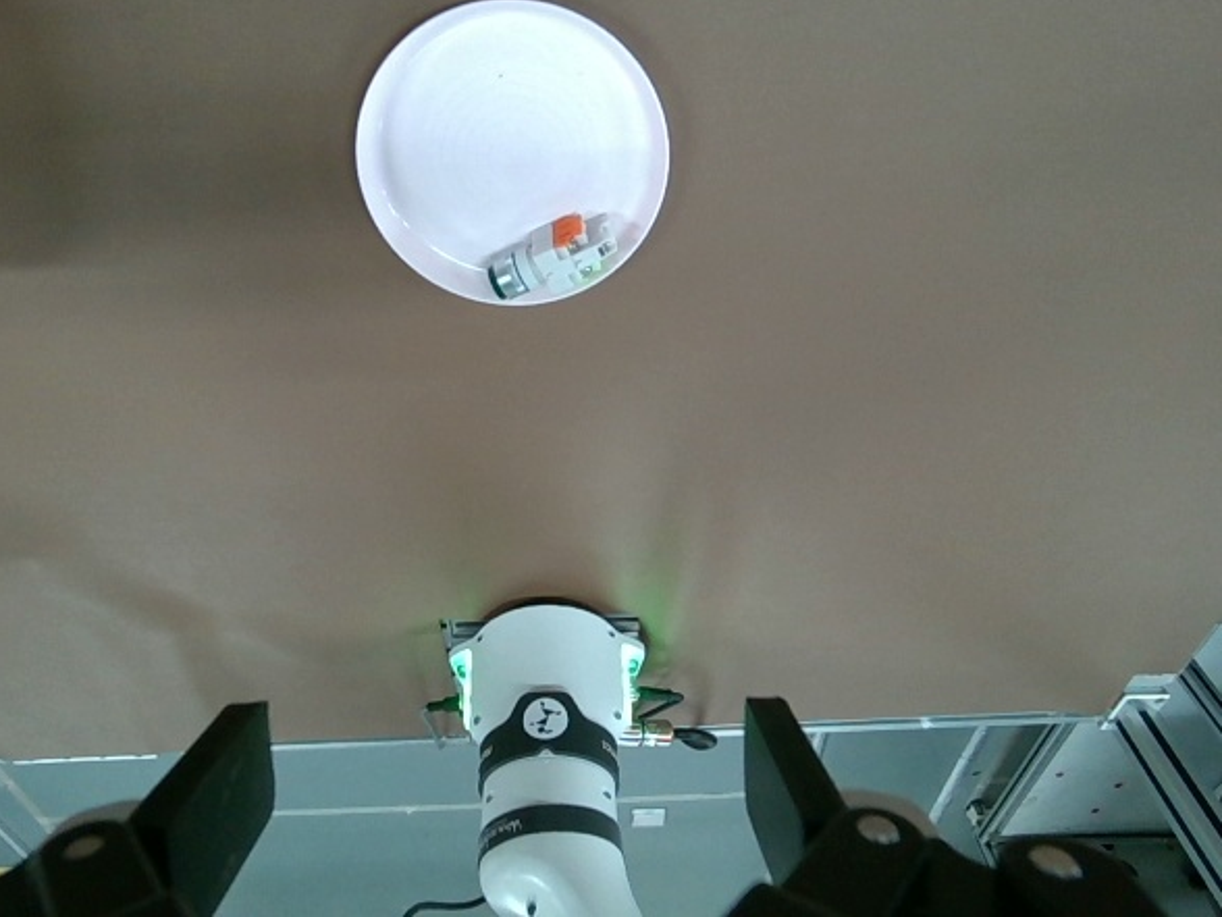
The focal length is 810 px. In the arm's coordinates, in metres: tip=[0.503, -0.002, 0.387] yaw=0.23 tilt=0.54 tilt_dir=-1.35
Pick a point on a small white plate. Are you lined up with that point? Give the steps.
Small white plate: pixel (508, 117)
Spot straight below the gripper: (537, 120)
Gap right in the picture ≈ -0.017 m
Gap up in the picture ≈ 0.002 m
Picture right, in the arm's axes = (cos(yaw), sin(yaw)) = (cos(0.23), sin(0.23)) = (0.974, 0.228)
Picture up, in the arm's axes = (-sin(yaw), cos(yaw)) = (-0.228, 0.974)
Move = gap right · picture right + gap up · picture up = -0.017 · (0.974, 0.228) + 0.002 · (-0.228, 0.974) = (-0.017, -0.002) m
Target = tip + move = (0.503, -0.002) + (-0.017, -0.002) = (0.486, -0.004) m
Distance to move = √((-0.017)² + (-0.002)²) = 0.017 m
Lined up (within 0.02 m)? 0.017 < 0.02, so yes
